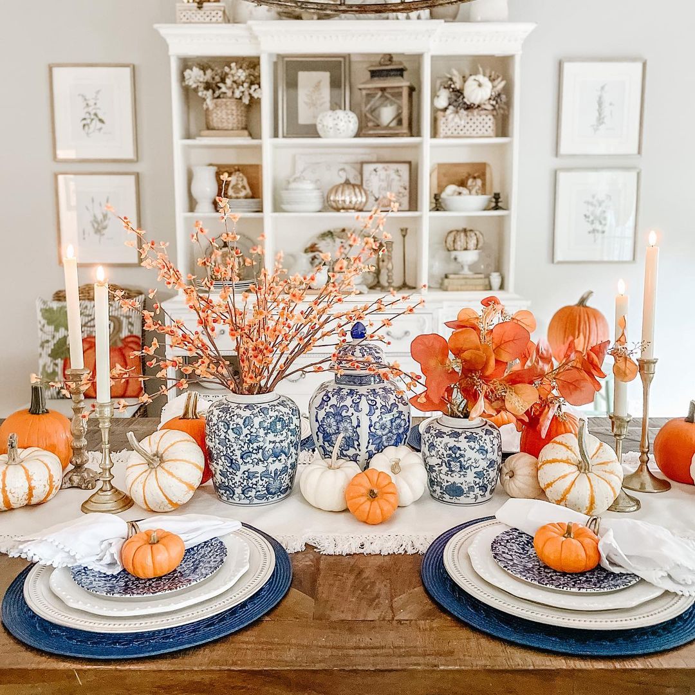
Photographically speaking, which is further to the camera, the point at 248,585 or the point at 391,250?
the point at 391,250

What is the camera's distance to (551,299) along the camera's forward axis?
3674 mm

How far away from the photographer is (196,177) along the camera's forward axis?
3393 millimetres

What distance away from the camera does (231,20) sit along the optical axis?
335 centimetres

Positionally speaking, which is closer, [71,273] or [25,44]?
[71,273]

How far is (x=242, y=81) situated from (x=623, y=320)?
8.15 feet

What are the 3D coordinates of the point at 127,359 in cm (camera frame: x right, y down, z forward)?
(-95, 5, 324)

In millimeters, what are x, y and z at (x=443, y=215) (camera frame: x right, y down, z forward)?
(441, -608, 3471)

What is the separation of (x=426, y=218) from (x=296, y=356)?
210 cm

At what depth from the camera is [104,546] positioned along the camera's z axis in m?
1.03

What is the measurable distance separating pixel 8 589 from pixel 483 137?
2827 mm

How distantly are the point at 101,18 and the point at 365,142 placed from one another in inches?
53.4

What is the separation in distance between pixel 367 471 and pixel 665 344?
2908mm

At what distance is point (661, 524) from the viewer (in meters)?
1.25

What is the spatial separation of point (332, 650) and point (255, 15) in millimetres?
2904

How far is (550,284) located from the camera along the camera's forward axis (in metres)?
3.67

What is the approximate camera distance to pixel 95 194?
140 inches

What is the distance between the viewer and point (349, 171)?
3561mm

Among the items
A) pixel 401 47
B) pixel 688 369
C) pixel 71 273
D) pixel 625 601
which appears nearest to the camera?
pixel 625 601

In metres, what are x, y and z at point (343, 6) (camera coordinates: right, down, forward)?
(-0.01, -0.58, 1.27)

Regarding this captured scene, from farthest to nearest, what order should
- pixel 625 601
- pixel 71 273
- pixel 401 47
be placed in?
pixel 401 47, pixel 71 273, pixel 625 601

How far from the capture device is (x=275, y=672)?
0.87 meters

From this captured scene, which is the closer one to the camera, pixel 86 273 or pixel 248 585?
pixel 248 585
